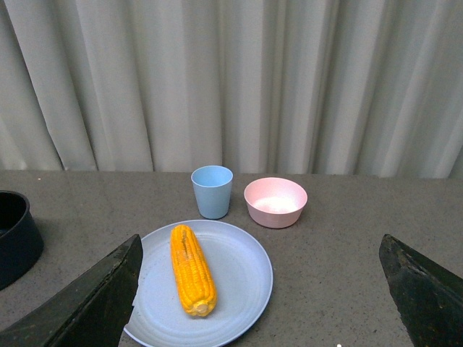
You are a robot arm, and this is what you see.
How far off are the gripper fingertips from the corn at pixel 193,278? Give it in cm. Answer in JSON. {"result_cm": 29.8}
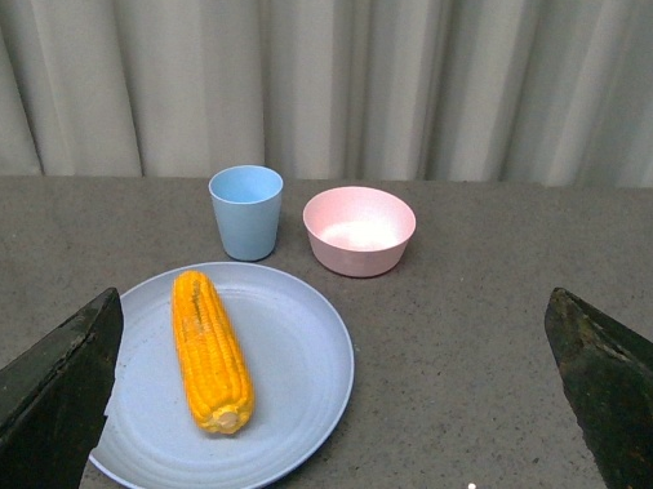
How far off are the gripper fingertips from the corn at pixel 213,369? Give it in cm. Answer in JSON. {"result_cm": 29.7}
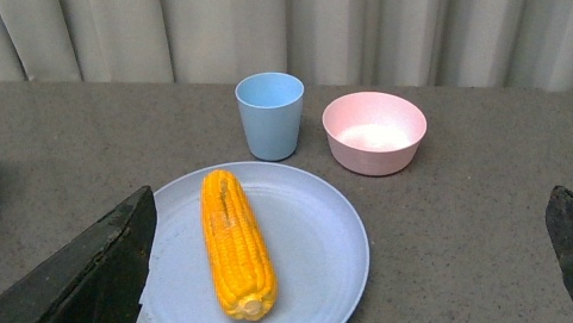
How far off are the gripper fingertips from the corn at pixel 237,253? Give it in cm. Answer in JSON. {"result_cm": 30.2}
